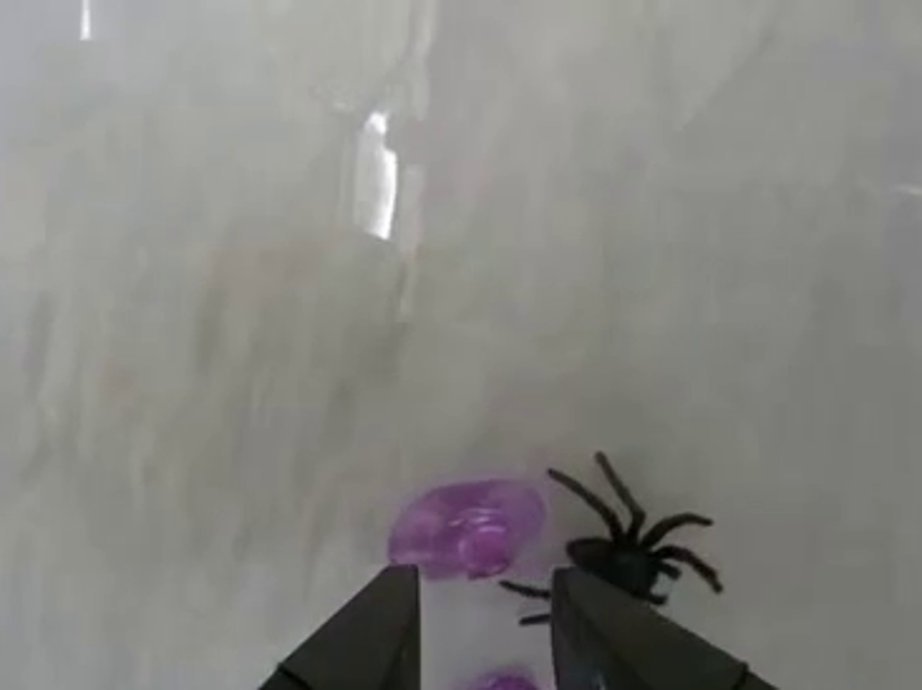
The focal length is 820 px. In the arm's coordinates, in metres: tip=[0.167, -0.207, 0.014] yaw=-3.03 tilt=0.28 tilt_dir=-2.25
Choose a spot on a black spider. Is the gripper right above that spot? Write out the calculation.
Black spider: at (636, 560)
Where the gripper would land: (458, 567)
Error right in the image ≈ 0.029 m
Error up in the image ≈ 0.000 m
Image right, in the arm's axes = (cos(yaw), sin(yaw)) = (cos(-3.03), sin(-3.03)) = (-0.994, -0.111)
Image up, in the arm's axes = (-sin(yaw), cos(yaw)) = (0.111, -0.994)
Move = error right × image right + error up × image up = 0.029 × (-0.994, -0.111) + 0.000 × (0.111, -0.994) = (-0.029, -0.003) m
New position = tip + move = (0.167, -0.207) + (-0.029, -0.003) = (0.138, -0.210) m
Length of the move = √((-0.029)² + (-0.003)²) = 0.029 m
Lined up (within 0.02 m)? 0.029 ≥ 0.02, so no
